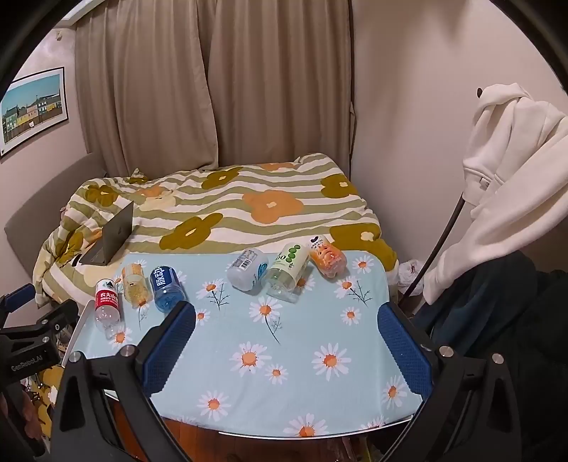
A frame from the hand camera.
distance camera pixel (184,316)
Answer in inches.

3.6 inches

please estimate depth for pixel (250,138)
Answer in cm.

147.1 centimeters

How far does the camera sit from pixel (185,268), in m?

0.488 meters

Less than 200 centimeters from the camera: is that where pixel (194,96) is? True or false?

true

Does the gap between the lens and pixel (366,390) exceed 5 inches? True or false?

true

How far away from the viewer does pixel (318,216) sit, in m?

0.935 meters

